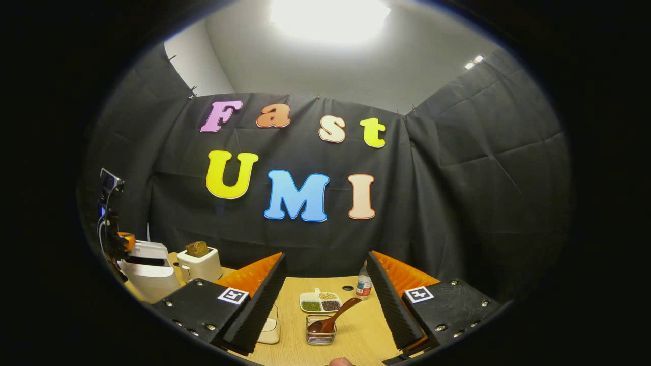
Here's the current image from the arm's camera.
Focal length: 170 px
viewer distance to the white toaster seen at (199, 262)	40.4 centimeters
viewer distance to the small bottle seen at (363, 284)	49.4 centimeters
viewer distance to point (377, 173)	104.1 centimeters
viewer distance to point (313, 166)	96.5 centimeters
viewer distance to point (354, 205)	95.0 centimeters
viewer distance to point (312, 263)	83.1 centimeters
